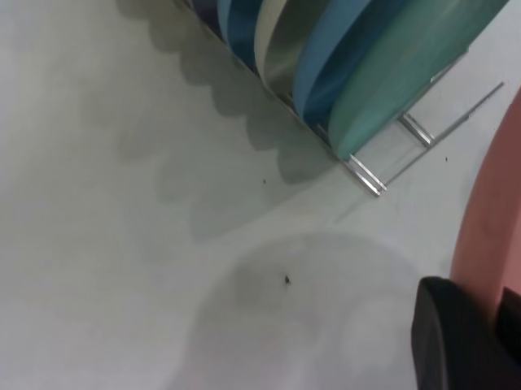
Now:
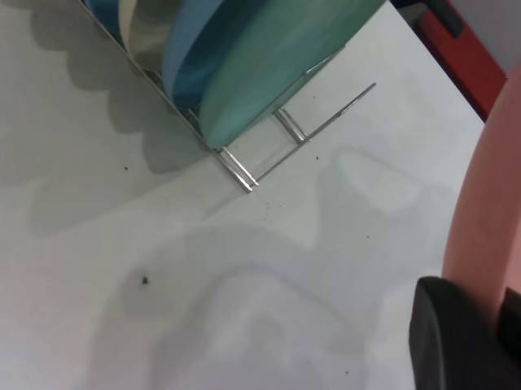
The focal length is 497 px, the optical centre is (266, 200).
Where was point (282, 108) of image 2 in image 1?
[407, 114]
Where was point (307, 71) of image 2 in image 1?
[431, 79]
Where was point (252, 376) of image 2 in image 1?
[391, 373]
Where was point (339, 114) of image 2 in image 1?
[468, 117]
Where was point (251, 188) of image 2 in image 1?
[379, 192]
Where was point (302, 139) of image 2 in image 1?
[429, 142]
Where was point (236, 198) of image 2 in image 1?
[365, 203]
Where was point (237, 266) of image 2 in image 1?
[370, 268]
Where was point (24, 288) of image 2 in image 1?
[189, 287]
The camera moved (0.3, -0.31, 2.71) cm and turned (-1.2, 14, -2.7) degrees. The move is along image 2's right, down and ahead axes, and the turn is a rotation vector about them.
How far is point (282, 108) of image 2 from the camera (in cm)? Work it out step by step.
Match in image 1: (407, 114)
Lens distortion: small
Corrected for the turn = (407, 114) rotated by (1.2, -14, 2.7) degrees = (286, 110)
Shift in x = 286 - 282 = 4 px, too small to triangulate
Estimated depth: about 44.0 cm
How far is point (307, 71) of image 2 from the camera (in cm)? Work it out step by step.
Match in image 1: (431, 79)
Lens distortion: small
Corrected for the turn = (431, 79) rotated by (1.2, -14, 2.7) degrees = (310, 79)
Shift in y = 79 - 71 = 8 px, too small to triangulate
Estimated depth: about 33.1 cm
